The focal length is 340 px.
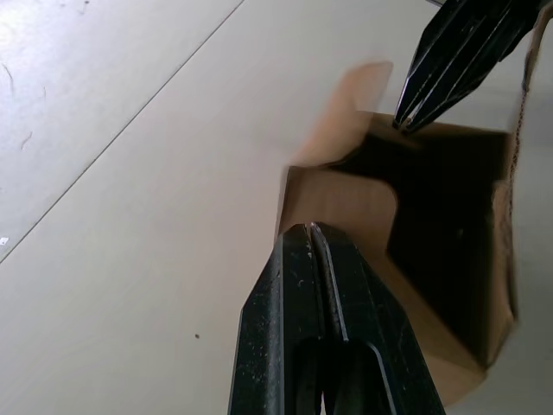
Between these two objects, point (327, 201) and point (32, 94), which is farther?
point (32, 94)

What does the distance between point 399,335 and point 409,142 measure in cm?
10.0

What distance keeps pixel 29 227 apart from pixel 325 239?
201mm

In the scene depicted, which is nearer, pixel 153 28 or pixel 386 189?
pixel 386 189

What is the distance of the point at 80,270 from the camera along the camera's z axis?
0.601 feet

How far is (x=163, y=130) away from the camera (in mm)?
244

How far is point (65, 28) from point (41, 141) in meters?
0.14

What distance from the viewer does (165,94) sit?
0.867ft

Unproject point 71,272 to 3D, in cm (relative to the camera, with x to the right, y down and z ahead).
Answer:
(-11.2, 3.7, 18.2)

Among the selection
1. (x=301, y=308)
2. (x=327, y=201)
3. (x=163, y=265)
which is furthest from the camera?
(x=163, y=265)

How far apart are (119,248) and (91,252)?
0.63 inches

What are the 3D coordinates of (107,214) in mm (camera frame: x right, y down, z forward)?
(-103, 6, 204)

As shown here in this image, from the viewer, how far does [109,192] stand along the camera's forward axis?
214 mm

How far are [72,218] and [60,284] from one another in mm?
43

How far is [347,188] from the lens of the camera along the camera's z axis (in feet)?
0.35

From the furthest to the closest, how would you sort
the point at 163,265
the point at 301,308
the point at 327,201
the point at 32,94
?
the point at 32,94
the point at 163,265
the point at 327,201
the point at 301,308

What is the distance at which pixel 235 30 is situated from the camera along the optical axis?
31.1 centimetres

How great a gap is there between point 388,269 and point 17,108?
0.29m

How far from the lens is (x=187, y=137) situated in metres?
0.24

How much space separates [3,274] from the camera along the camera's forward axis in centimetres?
18.1

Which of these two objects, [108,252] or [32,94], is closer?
[108,252]

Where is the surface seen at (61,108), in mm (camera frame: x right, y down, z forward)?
(-163, -72, 253)

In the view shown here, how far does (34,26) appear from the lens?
31.2 centimetres
